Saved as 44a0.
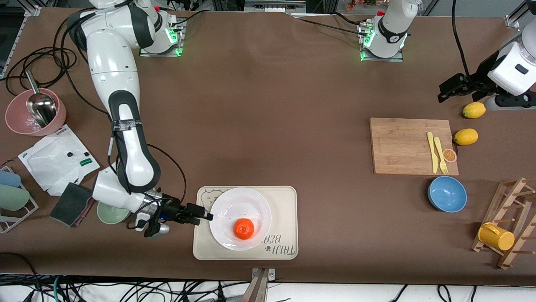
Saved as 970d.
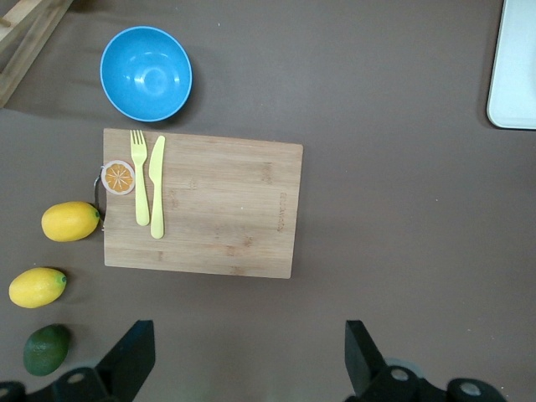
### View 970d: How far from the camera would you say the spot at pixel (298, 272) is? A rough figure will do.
about 591 millimeters

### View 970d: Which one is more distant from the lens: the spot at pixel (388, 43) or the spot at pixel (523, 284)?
the spot at pixel (523, 284)

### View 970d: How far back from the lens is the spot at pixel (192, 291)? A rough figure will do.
about 589 millimeters

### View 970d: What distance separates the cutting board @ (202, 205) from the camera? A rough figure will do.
about 554 millimeters

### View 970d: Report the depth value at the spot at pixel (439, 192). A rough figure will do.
about 577 millimeters

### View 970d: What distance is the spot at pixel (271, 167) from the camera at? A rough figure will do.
about 547 millimeters

